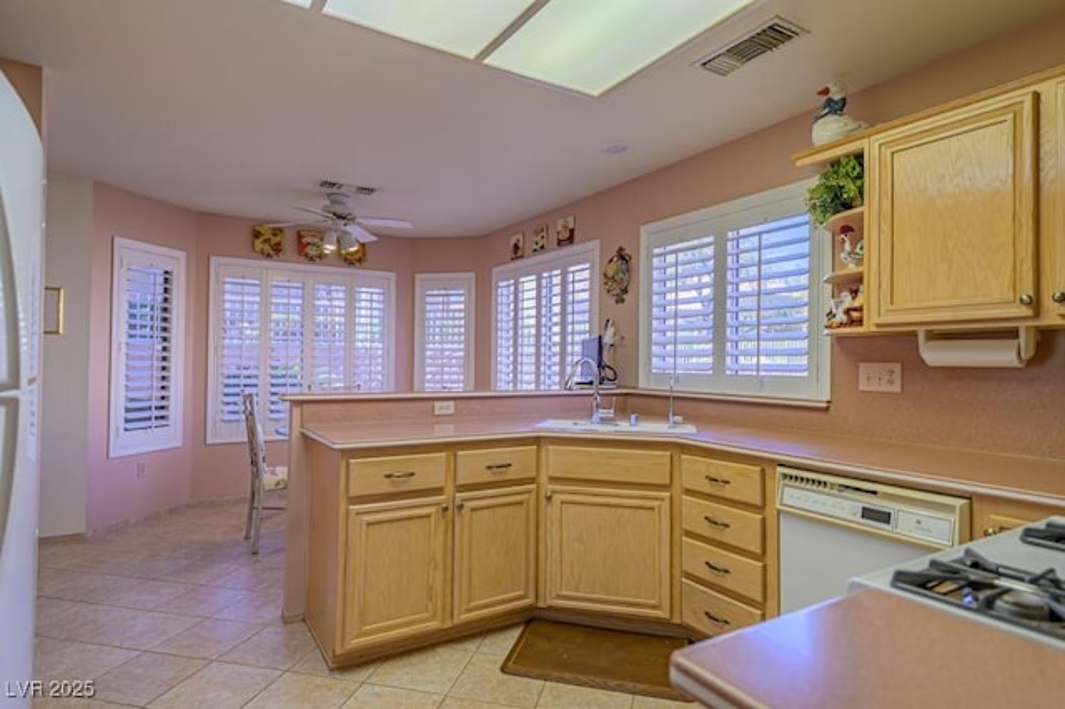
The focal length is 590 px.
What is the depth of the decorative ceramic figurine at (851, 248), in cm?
248.0
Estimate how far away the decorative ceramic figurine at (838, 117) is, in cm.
250.0
